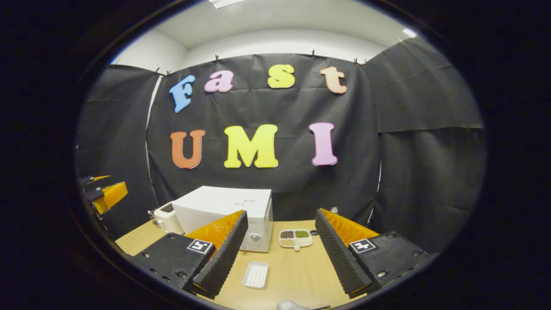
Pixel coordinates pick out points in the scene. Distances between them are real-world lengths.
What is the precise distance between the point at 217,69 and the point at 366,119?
3.980 feet

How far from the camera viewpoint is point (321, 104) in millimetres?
825

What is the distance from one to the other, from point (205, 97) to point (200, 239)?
1048 millimetres

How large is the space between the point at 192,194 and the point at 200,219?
20.9 cm

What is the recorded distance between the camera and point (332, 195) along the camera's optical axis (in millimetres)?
851

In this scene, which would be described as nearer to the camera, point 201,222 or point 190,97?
point 201,222

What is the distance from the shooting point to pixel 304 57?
31.29 inches

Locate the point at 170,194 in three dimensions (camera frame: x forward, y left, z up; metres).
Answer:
(0.863, 0.904, -0.350)

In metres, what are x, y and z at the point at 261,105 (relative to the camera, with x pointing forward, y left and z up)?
(0.844, 0.102, 0.392)

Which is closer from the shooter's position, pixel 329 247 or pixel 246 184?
pixel 329 247

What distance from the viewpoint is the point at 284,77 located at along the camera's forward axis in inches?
32.08

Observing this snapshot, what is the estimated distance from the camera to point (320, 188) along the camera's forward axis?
850mm

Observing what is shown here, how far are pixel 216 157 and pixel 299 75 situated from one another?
34.68 inches

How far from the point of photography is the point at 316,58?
2.623 feet

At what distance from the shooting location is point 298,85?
82.3 cm

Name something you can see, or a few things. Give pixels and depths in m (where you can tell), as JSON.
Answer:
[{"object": "white microwave", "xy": [223, 211], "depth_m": 0.434}, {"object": "white toaster", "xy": [165, 218]}, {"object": "white divided dish", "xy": [295, 238], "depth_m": 0.545}, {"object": "wooden table", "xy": [297, 276]}, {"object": "small white ridged tray", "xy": [255, 274]}]

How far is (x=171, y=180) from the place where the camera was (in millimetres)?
857

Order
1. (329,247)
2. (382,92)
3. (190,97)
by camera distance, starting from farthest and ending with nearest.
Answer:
(190,97), (382,92), (329,247)
